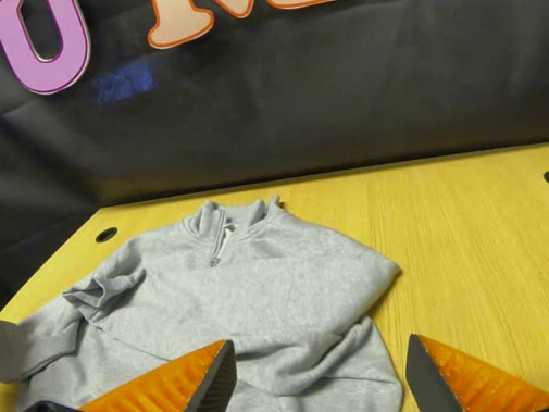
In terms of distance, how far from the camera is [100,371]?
328mm

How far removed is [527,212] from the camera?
360mm

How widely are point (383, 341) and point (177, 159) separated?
22.28 inches

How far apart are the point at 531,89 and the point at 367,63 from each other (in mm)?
307

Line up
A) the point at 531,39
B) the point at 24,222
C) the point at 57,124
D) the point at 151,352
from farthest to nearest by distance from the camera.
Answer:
1. the point at 24,222
2. the point at 57,124
3. the point at 531,39
4. the point at 151,352

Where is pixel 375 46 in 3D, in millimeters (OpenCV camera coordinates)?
(160, -300, 503)

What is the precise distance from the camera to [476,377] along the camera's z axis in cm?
9.3

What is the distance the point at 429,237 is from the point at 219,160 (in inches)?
17.29

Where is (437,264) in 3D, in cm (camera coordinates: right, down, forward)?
(17.4, 7.3, 34.2)

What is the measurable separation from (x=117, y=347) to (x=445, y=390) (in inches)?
16.10

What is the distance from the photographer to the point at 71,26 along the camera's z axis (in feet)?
1.670

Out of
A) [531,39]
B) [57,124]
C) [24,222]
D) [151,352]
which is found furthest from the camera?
[24,222]

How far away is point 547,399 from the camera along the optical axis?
0.068m

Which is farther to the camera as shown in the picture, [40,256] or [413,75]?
[40,256]

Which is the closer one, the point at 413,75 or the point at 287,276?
the point at 287,276

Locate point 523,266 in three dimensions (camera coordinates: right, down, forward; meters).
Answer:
(0.254, 0.074, 0.289)

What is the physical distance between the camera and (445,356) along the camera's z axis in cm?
11.2

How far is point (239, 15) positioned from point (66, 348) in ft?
2.072

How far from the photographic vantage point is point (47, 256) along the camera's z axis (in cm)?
85.1

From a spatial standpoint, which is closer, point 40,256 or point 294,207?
point 294,207

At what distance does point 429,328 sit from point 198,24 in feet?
2.000

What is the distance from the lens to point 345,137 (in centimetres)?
60.3

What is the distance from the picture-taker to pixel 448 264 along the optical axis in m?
0.336
